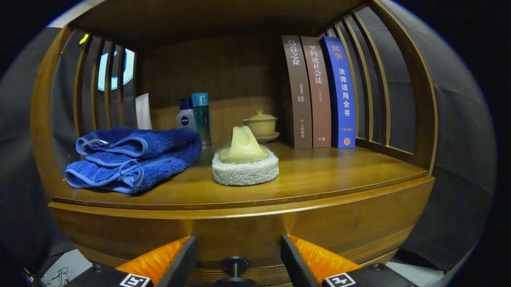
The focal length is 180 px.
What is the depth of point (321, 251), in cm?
10.0
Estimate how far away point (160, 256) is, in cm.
9.8
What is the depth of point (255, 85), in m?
0.423
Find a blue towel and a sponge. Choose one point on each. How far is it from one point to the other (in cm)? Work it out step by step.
Blue towel: at (135, 158), depth ≈ 18.6 cm
Sponge: at (247, 173), depth ≈ 16.9 cm
Offset across the image ≈ 13.2 cm
Depth offset = 18.6 - 16.9 = 1.7 cm
Distance = √(offset across the image² + depth offset²) = √(13.2² + 1.7²) = 13.3 cm
